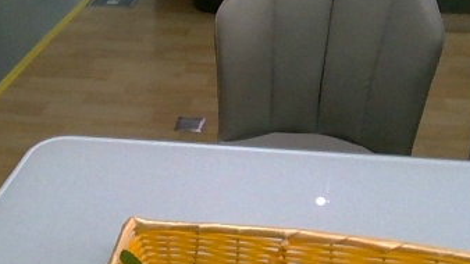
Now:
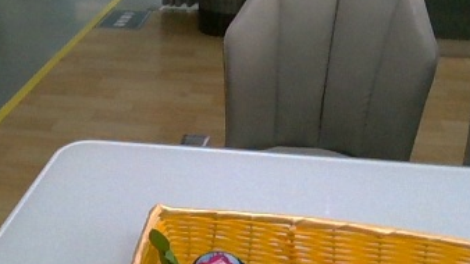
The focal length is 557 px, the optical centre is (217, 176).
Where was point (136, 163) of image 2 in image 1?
[117, 161]
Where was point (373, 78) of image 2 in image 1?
[375, 61]
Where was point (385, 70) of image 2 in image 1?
[388, 52]
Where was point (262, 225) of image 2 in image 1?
[250, 240]
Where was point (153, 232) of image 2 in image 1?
[124, 253]
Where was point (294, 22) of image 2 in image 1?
[289, 2]
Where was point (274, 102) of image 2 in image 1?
[269, 87]
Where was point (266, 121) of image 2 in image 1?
[260, 108]
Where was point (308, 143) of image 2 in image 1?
[305, 131]
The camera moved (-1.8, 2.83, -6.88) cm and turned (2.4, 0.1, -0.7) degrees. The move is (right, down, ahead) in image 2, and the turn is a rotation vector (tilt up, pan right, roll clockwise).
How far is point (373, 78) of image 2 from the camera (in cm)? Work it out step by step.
Same point in image 1: (375, 61)
Lens distortion: small
Corrected for the turn = (375, 61) rotated by (-2.4, -0.1, 0.7) degrees = (374, 87)
Shift in y = 87 − 78 = 9 px, too small to triangulate
Estimated depth ≈ 106.7 cm
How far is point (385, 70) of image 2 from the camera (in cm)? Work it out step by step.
Same point in image 1: (388, 52)
Lens distortion: small
Corrected for the turn = (388, 52) rotated by (-2.4, -0.1, 0.7) degrees = (387, 78)
Shift in y = 78 − 70 = 8 px, too small to triangulate
Estimated depth ≈ 104.3 cm
